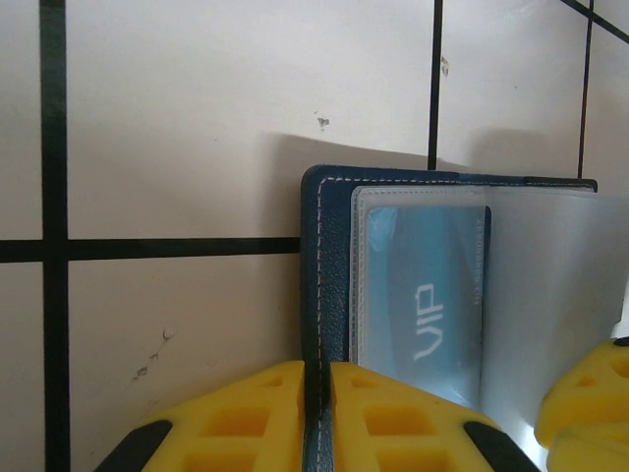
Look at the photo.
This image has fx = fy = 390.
Distance of the navy wallet located at (325, 256) from the gripper fingertips, in cm? A rough figure will do. Leave out the unit.
Answer: 3
Starting from the current fingertip position, how should the arm move in the gripper frame to reach the blue card marked VIP located at (423, 295), in cm? A rough figure will do. Leave out the unit. Use signs: + is right and down and forward.
Answer: [3, -1, 2]
